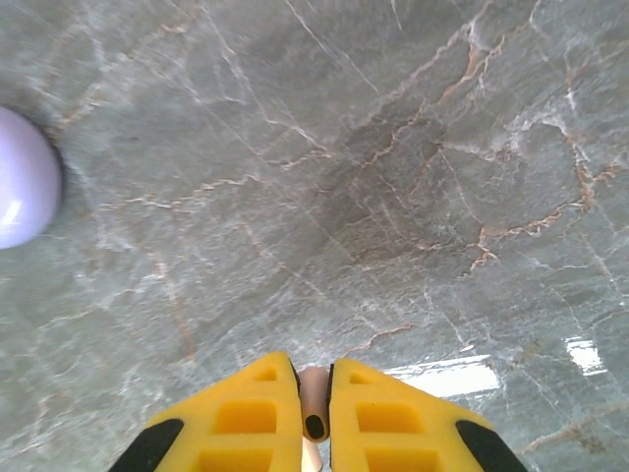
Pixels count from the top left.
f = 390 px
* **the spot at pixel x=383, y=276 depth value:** 5 in.
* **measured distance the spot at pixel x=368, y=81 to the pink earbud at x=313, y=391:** 3 in.
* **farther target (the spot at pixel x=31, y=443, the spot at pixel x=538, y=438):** The spot at pixel x=31, y=443.
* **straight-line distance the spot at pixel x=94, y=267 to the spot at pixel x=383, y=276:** 4 in.
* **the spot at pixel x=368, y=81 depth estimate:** 4 in.
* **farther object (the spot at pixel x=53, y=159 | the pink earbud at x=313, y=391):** The spot at pixel x=53, y=159.
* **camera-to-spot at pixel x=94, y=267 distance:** 6 in.
